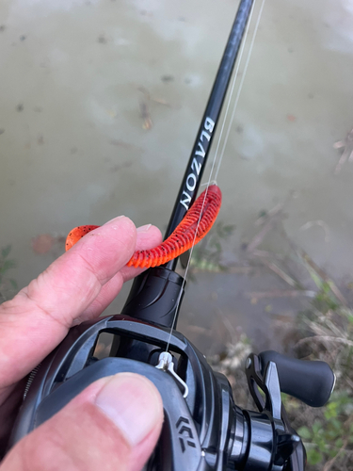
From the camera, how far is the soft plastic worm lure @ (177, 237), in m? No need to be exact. The camera is 0.20 metres from the soft plastic worm lure @ (177, 237).
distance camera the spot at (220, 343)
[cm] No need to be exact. Estimated at 30 centimetres.
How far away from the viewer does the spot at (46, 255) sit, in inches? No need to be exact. Somewhere near 12 inches.
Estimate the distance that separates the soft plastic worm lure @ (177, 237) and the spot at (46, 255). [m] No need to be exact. 0.14 metres or so.
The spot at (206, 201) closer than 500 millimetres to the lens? yes
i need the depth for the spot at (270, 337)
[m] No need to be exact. Depth: 0.30 metres.
